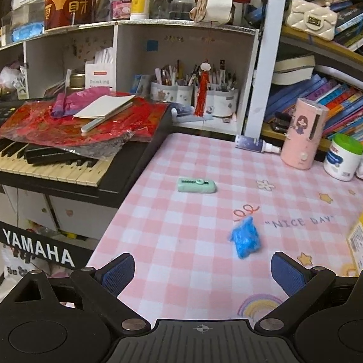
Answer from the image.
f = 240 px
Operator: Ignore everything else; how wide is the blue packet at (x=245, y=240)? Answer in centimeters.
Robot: 4 centimeters
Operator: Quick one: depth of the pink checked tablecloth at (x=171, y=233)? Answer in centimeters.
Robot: 34 centimeters
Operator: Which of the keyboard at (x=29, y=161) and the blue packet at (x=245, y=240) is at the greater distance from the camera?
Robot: The keyboard
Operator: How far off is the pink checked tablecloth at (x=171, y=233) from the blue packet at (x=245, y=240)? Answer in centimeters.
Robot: 11 centimeters
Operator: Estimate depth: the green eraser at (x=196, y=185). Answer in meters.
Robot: 0.42 meters
